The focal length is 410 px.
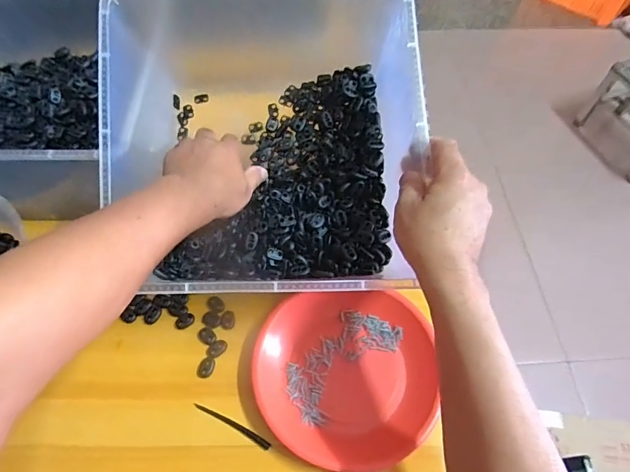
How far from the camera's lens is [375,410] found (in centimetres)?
41.0

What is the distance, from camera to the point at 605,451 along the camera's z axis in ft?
2.06

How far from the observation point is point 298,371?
0.43 m

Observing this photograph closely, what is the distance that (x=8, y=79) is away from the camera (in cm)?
60.7

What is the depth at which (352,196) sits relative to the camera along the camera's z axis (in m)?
0.48

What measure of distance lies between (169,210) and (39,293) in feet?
0.44

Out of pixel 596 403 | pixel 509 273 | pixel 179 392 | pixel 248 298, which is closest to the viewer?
pixel 179 392

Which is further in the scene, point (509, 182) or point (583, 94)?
point (583, 94)

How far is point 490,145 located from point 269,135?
36.61 inches

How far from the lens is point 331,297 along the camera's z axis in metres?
0.47

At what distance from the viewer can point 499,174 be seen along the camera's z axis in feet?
3.95

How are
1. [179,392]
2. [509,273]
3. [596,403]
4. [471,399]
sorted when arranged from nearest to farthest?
[471,399]
[179,392]
[509,273]
[596,403]

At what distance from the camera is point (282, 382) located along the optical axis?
1.377ft

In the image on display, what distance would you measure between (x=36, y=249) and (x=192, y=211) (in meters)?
0.14

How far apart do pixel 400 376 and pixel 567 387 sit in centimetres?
73.1

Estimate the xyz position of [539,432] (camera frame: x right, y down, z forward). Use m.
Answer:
(0.149, 0.130, 0.265)

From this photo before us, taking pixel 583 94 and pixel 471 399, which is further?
pixel 583 94

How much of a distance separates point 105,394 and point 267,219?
0.25m

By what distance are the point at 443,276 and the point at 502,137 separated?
1.06 metres

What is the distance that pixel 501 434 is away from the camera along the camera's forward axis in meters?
0.26

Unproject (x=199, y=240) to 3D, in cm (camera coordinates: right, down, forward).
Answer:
(-13.2, 0.5, 46.7)

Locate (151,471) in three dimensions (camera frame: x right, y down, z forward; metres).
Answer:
(-0.162, 0.234, 0.389)

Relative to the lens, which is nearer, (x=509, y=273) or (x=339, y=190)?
(x=339, y=190)
